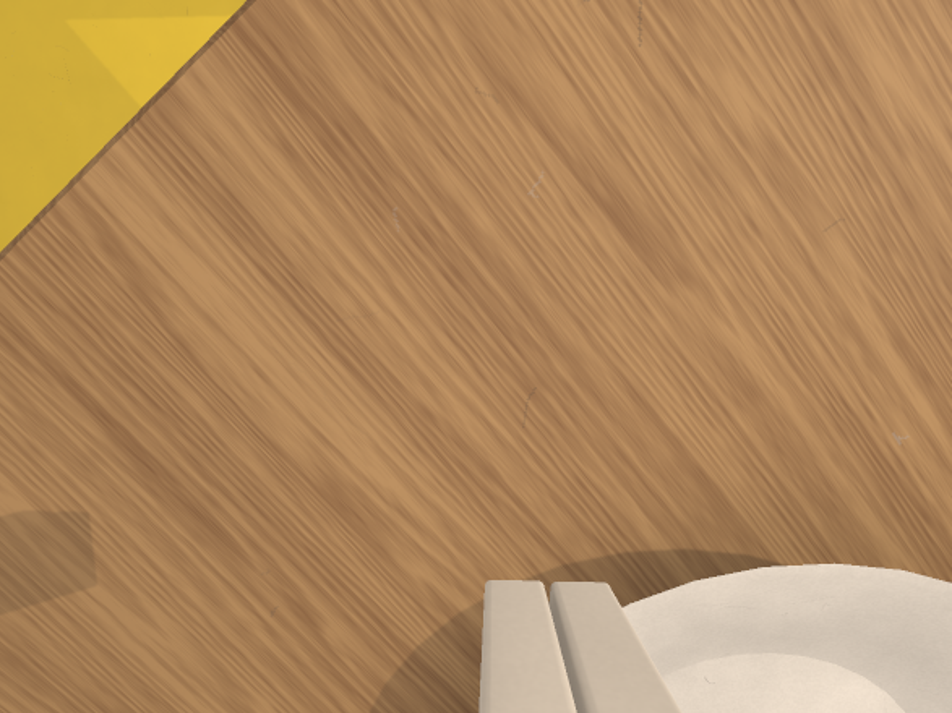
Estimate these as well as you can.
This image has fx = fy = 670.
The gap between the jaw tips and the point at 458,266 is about 9.3 cm.
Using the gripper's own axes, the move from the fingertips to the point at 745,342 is 5.9 cm right, 2.3 cm up and 8.2 cm forward.
